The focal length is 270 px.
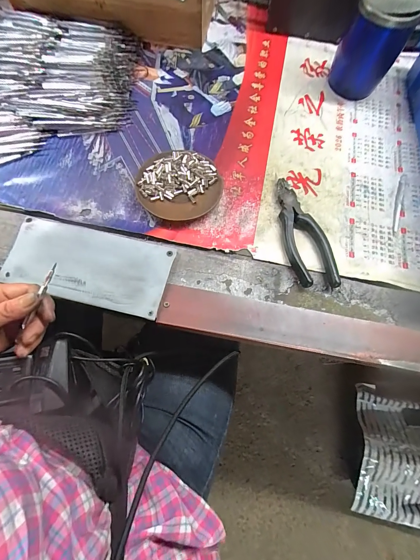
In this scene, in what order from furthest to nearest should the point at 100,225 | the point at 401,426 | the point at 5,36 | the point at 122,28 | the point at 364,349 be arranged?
1. the point at 401,426
2. the point at 122,28
3. the point at 5,36
4. the point at 100,225
5. the point at 364,349

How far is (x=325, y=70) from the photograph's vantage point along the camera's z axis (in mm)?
477

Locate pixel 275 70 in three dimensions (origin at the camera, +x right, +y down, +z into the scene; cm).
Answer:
(11.5, -36.9, 47.6)

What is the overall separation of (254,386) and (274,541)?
408mm

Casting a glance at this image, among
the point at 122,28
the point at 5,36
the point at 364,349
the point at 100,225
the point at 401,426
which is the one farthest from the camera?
the point at 401,426

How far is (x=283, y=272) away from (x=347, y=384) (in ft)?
2.39

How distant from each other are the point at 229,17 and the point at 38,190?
480mm

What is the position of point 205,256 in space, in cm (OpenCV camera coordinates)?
(-0.6, -3.1, 35.3)

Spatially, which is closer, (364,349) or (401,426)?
(364,349)

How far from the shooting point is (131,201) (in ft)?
1.22

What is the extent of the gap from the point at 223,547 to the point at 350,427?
0.50m

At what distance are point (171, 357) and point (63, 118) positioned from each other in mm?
384

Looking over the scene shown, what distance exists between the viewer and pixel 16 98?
15.28 inches

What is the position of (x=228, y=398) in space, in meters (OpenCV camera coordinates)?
(0.029, 0.181, 0.412)

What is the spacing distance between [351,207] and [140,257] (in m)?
0.30

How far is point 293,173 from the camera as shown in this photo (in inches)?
15.84

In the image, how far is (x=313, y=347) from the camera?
31.7cm

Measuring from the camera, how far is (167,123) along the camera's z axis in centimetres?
42.1

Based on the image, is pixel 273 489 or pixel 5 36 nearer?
pixel 5 36

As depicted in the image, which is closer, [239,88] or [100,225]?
[100,225]

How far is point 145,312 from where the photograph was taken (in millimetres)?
318

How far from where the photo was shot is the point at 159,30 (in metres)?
0.44

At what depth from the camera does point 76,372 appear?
0.982 feet
